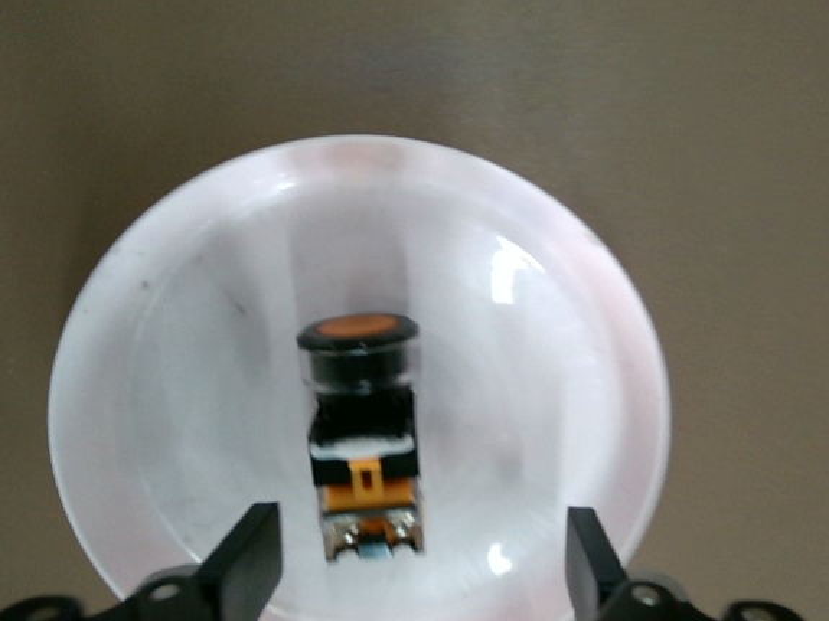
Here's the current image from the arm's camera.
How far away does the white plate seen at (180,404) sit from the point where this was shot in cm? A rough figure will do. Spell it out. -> eighteen centimetres
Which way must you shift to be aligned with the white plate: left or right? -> left
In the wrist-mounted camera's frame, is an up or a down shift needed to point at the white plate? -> up
